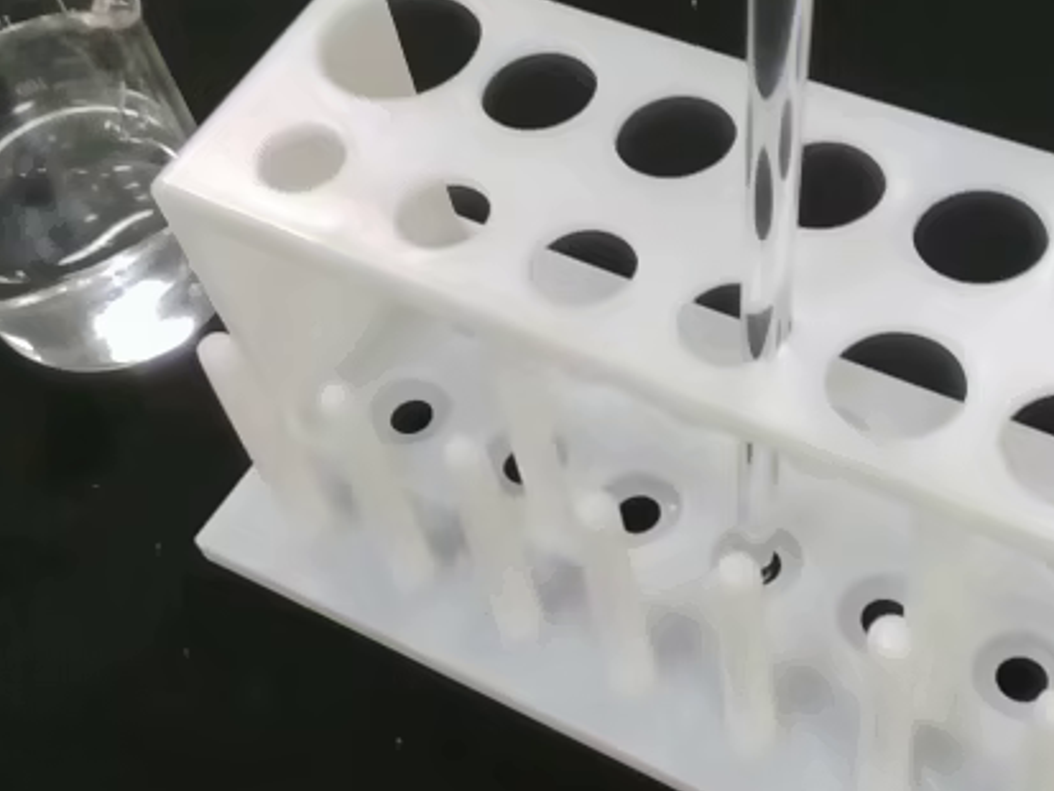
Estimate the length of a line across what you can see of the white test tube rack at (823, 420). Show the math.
Physical size ≈ 13.3 cm
Opposite edges: (650, 771), (967, 131)
Size in pixels = √((967 − 650)² + (771 − 131)²) = 714 px
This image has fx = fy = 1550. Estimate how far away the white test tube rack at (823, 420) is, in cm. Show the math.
Depth = focal length × physical size ÷ size in pixels = 1550 × 13.3 ÷ 714 = 28.9 cm
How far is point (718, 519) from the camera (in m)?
0.328
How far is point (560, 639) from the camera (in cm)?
31.5
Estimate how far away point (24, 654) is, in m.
0.332
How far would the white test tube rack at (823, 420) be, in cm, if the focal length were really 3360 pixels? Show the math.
Depth = focal length × physical size ÷ size in pixels = 3360 × 13.3 ÷ 714 = 62.6 cm
